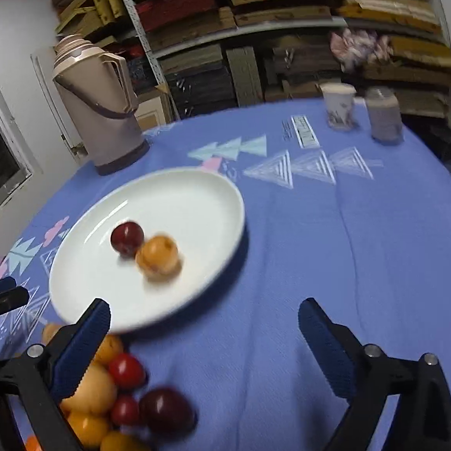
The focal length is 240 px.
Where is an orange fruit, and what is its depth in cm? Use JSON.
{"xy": [157, 256], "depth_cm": 21.2}
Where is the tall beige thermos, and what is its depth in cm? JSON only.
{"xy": [98, 108], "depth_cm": 43.3}
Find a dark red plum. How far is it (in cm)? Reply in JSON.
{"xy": [127, 238], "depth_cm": 26.1}
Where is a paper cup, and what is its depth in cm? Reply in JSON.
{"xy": [338, 104], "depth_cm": 34.8}
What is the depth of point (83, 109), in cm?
43.9
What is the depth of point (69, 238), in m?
0.312
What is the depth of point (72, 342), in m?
0.075
